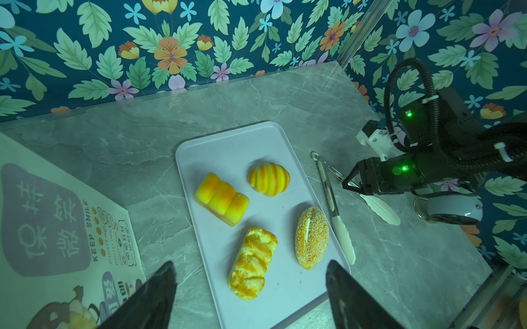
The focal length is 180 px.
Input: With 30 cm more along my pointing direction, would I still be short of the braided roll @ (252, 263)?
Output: no
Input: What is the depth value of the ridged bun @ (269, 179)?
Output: 38.4 cm
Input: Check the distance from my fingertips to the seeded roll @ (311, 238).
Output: 28.7 cm
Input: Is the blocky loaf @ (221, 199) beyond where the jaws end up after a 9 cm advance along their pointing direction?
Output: yes
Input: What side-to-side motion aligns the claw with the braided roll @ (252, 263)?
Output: left: 0.3 cm
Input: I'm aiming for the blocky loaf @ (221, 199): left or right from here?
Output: left
